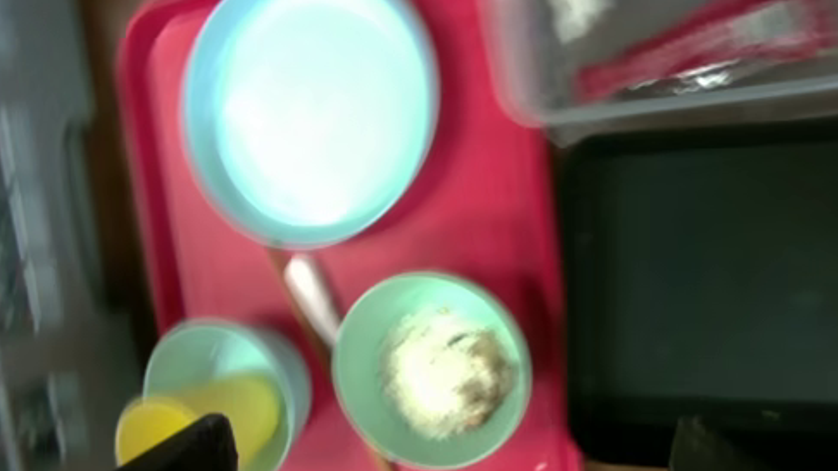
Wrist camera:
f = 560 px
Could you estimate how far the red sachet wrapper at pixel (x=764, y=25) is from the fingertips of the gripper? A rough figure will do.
0.31 meters

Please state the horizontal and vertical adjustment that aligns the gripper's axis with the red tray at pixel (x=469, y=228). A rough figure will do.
Right by 0.01 meters; down by 0.07 meters

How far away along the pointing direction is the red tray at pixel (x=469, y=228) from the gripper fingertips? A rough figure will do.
0.26 meters

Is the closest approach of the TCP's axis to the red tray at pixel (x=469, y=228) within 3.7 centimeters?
Nope

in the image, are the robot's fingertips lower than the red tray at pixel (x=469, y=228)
Yep

